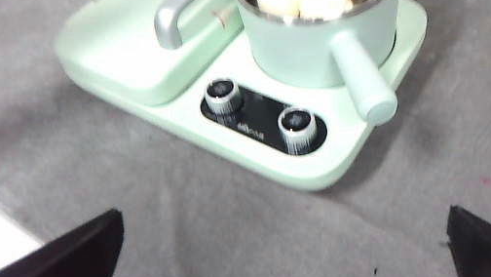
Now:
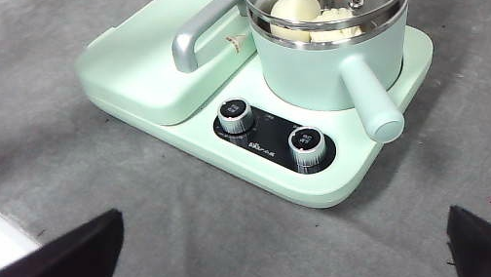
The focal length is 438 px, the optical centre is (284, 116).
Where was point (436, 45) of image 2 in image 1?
[430, 16]
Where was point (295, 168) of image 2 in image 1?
[285, 150]
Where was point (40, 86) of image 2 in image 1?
[19, 64]
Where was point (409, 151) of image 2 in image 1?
[402, 129]
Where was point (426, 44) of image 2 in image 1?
[419, 16]
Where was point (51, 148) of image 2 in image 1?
[33, 131]
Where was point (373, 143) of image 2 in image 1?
[365, 124]
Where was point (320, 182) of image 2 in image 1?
[311, 165]
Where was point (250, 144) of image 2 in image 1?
[239, 126]
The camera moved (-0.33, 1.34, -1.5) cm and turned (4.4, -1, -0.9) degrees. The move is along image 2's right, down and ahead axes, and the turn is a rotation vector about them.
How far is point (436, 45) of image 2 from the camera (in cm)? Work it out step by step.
Match in image 1: (430, 16)
Lens distortion: small
With the camera's turn undone = (430, 16) rotated by (-4.4, 1, 0.9) degrees = (438, 53)
Disparity in y = 53 - 45 = 8 px, too small to triangulate
Depth by eye ≈ 56.5 cm
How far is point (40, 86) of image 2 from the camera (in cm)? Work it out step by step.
Match in image 1: (19, 64)
Lens distortion: small
With the camera's turn undone = (19, 64) rotated by (-4.4, 1, 0.9) degrees = (32, 94)
Disparity in x = 32 - 40 = -8 px, too small to triangulate
Depth by eye ≈ 62.6 cm
